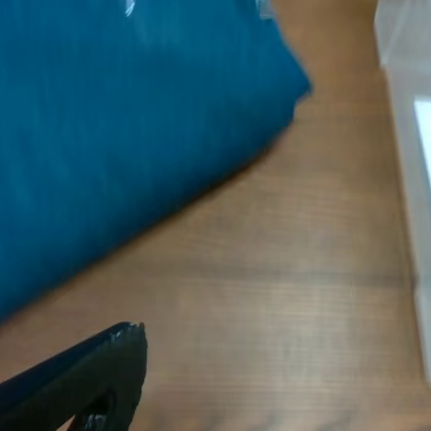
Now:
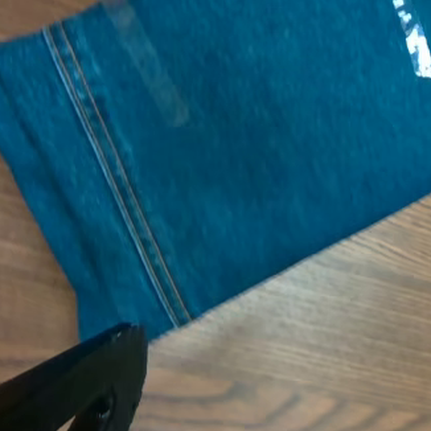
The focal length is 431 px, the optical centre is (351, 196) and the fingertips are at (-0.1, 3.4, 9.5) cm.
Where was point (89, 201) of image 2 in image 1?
out of view
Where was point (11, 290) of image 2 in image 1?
out of view
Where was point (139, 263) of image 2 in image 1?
out of view
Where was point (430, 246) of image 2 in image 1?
[263, 231]
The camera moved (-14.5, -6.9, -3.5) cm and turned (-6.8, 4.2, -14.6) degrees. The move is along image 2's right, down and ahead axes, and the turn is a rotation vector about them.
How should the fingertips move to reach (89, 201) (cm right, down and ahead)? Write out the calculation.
Match in image 1: out of view, so can't triangulate
Estimated depth: about 21.4 cm
Right of the camera: about -13.2 cm
Down from the camera: about 0.3 cm
Offset = (right, down, depth) - fingertips = (-13.2, 0.3, 21.4) - (-0.1, 3.4, 9.5) = (-13.1, -3.1, 11.9) cm
Between the fingers? no
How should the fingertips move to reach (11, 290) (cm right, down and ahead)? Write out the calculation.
Match in image 1: out of view, so can't triangulate
Estimated depth: about 23.0 cm
Right of the camera: about -18.4 cm
Down from the camera: about 5.1 cm
Offset = (right, down, depth) - fingertips = (-18.4, 5.1, 23.0) - (-0.1, 3.4, 9.5) = (-18.3, 1.7, 13.5) cm
Between the fingers? no
